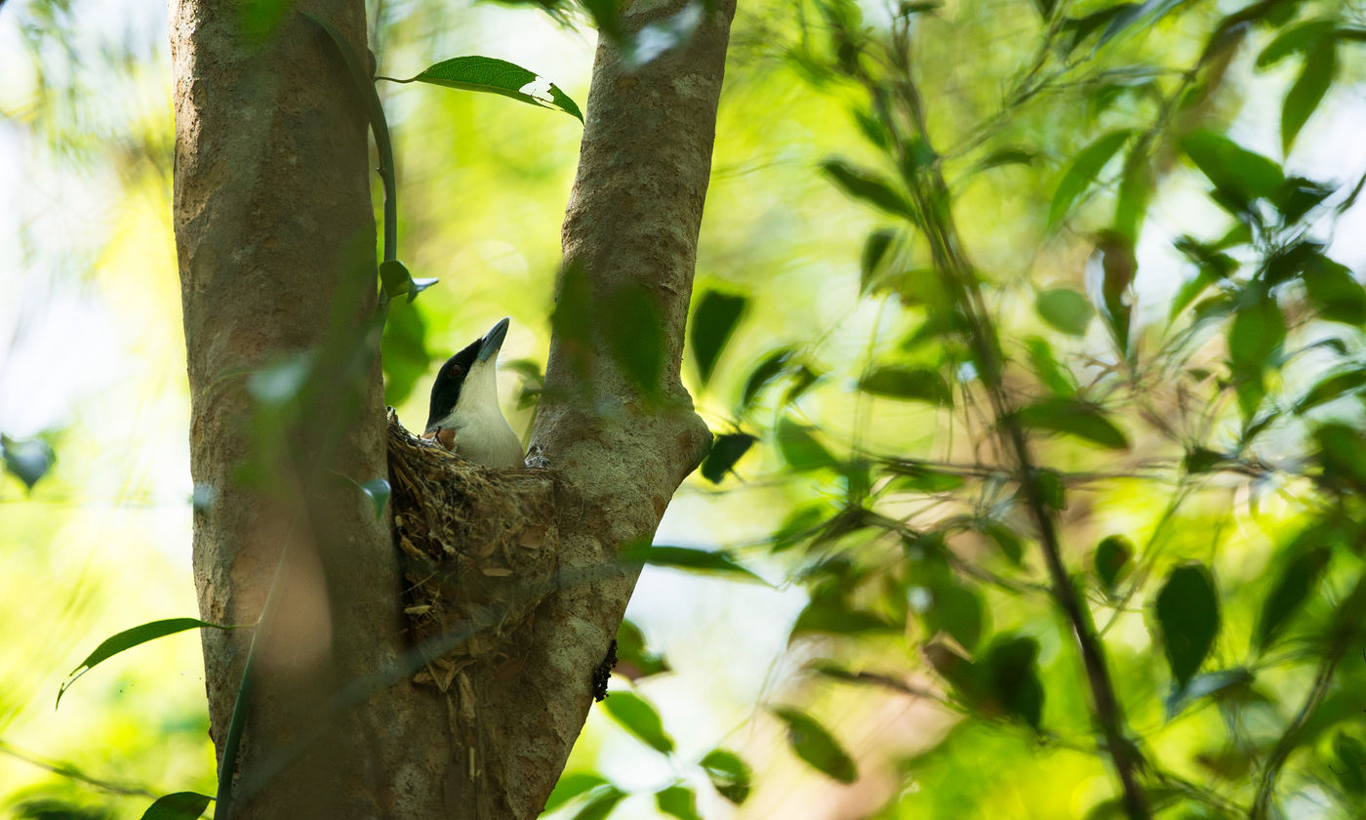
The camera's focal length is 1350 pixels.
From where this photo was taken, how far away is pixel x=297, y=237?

Approximately 40.4 cm.

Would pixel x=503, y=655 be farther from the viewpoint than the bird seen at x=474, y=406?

Nope.

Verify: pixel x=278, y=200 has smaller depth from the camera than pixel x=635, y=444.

Yep.

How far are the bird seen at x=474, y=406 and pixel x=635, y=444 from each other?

Approximately 33.8 cm.

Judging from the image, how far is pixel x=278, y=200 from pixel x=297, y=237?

Approximately 1.3 cm.

